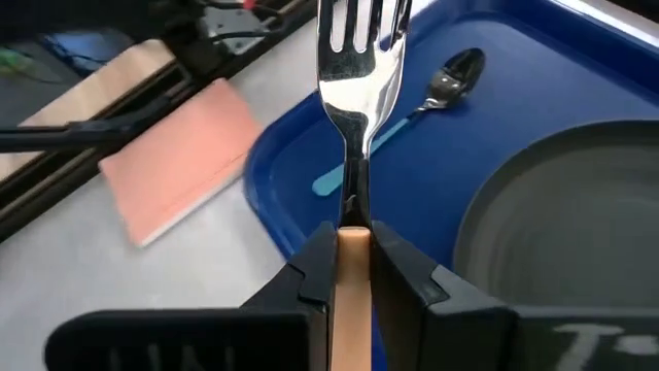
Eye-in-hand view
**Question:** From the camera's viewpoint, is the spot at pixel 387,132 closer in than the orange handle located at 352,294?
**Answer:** no

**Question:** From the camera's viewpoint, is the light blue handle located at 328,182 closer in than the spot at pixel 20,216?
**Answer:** yes

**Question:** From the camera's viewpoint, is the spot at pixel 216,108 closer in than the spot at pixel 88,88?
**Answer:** yes

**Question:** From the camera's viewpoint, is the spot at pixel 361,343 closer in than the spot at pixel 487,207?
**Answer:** yes

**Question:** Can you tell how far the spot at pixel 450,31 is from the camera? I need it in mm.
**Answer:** The distance from the camera to the spot at pixel 450,31 is 369 mm.

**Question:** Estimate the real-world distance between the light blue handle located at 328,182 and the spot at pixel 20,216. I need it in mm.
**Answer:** The segment joining the light blue handle located at 328,182 and the spot at pixel 20,216 has a length of 392 mm.

